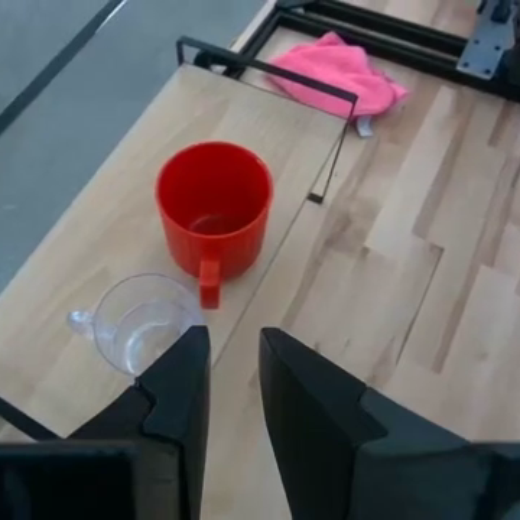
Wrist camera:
Does the cup appear somewhere other than right of the photo's centre?

yes

Would the test x > width / 2 evaluate to true for the cup?

no

When a scanner sweeps this picture from top to bottom, does it reach the cup later than the red mug?

yes

